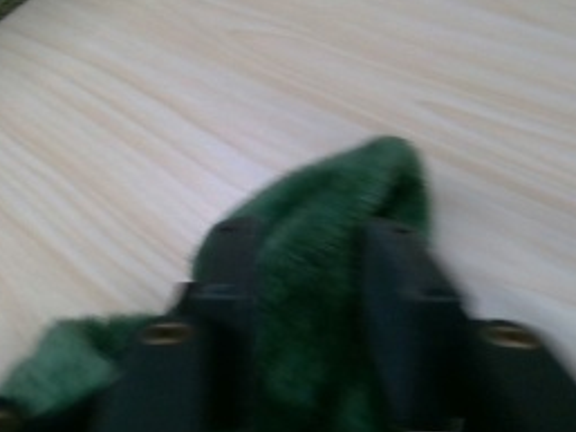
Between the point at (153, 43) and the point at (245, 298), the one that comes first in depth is the point at (245, 298).
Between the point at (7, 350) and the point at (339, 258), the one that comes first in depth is the point at (339, 258).
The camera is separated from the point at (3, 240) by 19.2 centimeters.
